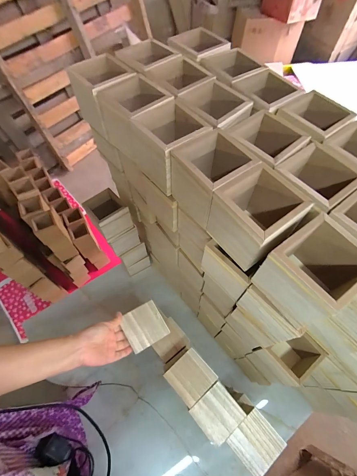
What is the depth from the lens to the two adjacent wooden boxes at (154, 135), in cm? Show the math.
Opposite edges: (135, 74), (169, 195)
Real span across the line of sight ~ 22.0 cm
Apparent span = sqrt((169 - 135)**2 + (195 - 74)**2) = 126 px
Focal length ~ 230 px
Distance from the camera = focal length * real span / apparent span = 230 * 22.0 / 126 = 40.2 cm
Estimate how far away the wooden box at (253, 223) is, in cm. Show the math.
Opposite edges: (220, 247), (288, 182)
Real span across the line of sight ~ 13.2 cm
Apparent span = sqrt((288 - 220)**2 + (247 - 182)**2) = 94 px
Distance from the camera = focal length * real span / apparent span = 230 * 13.2 / 94 = 32.3 cm
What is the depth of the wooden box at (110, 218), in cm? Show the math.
Opposite edges: (96, 194), (122, 233)
Real span across the line of sight ~ 13.3 cm
Apparent span = sqrt((122 - 96)**2 + (233 - 194)**2) = 47 px
Distance from the camera = focal length * real span / apparent span = 230 * 13.3 / 47 = 65.1 cm
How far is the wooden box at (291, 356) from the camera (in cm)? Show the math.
Opposite edges: (265, 379), (309, 335)
Real span across the line of sight ~ 14.2 cm
Apparent span = sqrt((309 - 265)**2 + (379 - 335)**2) = 62 px
Distance from the camera = focal length * real span / apparent span = 230 * 14.2 / 62 = 52.7 cm
